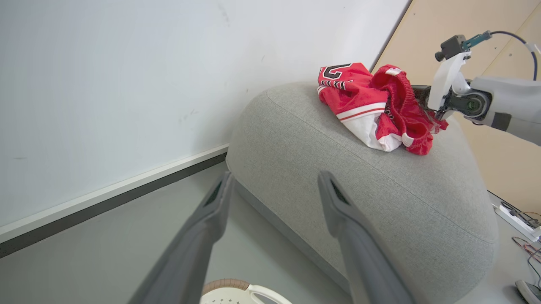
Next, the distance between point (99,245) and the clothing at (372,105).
The distance from point (99,245) to the clothing at (372,105) is 59.4 cm.
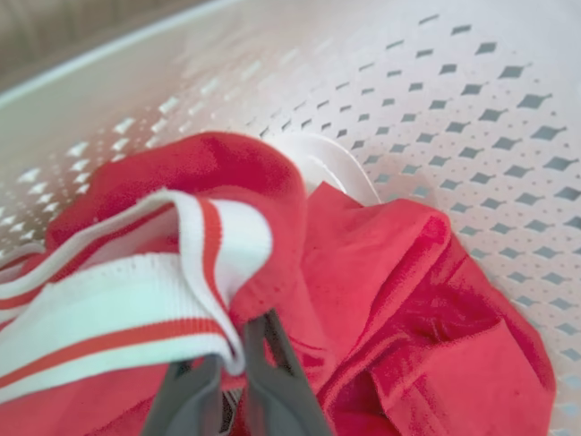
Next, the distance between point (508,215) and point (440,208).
The distance from point (508,215) to point (440,208) is 2.9 cm.
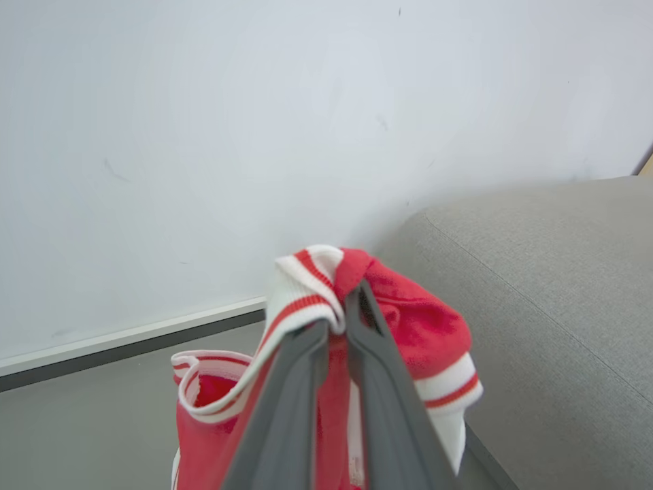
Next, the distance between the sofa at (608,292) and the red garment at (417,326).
The distance from the sofa at (608,292) to the red garment at (417,326) is 48.3 cm.
